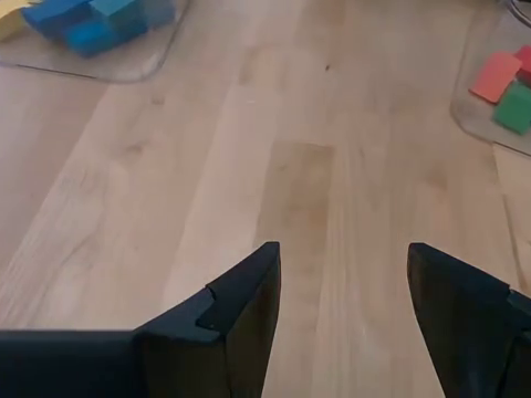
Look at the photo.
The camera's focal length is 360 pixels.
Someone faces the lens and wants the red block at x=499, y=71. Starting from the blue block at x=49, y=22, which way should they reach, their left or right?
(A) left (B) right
(A) left
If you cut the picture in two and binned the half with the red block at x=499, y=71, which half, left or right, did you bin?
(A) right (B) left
(A) right
